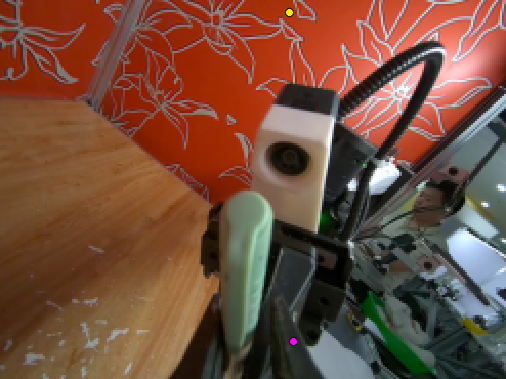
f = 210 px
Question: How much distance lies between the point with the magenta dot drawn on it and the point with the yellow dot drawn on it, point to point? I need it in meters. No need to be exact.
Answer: 0.76 meters

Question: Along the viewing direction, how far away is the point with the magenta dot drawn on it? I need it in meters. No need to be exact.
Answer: 0.07 meters

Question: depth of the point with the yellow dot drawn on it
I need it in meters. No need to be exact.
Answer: 0.61 meters

